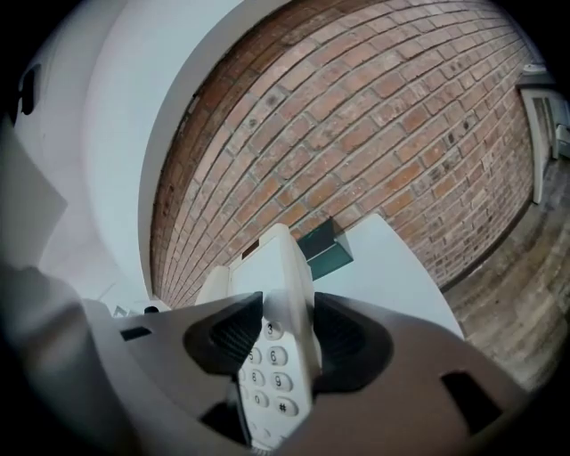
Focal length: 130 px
line length the telephone located at (x=278, y=268) to point (x=275, y=150): 36.4 cm
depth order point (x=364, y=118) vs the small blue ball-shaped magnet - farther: no small blue ball-shaped magnet in view
sensor-to-box distance: 31.5 cm
measured depth of point (x=384, y=134): 27.3 cm
